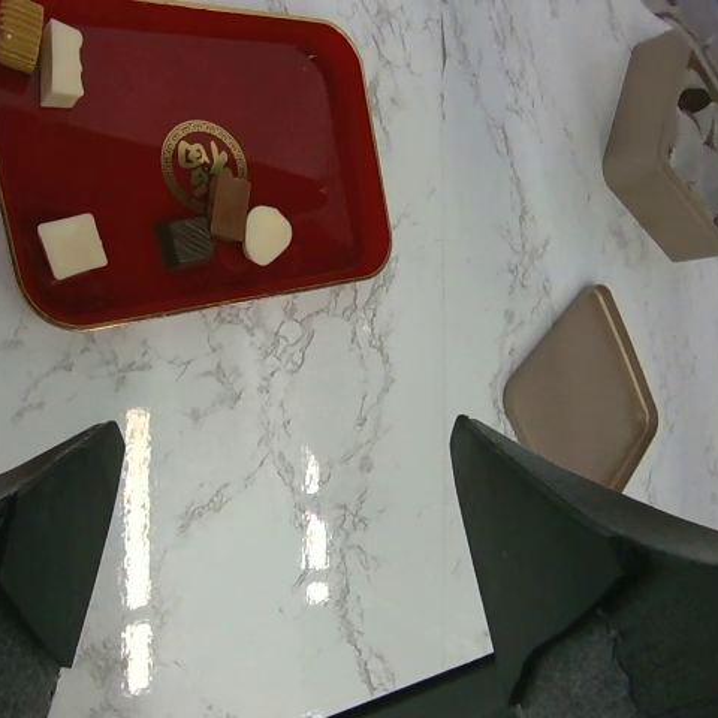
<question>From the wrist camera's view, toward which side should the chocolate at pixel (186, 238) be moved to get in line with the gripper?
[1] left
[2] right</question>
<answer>[2]</answer>
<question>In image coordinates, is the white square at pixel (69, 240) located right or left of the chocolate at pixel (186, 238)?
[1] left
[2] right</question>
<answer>[1]</answer>
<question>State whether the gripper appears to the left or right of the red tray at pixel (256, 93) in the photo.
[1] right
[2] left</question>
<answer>[1]</answer>
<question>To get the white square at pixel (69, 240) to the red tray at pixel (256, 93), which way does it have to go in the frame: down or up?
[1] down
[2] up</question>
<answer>[2]</answer>
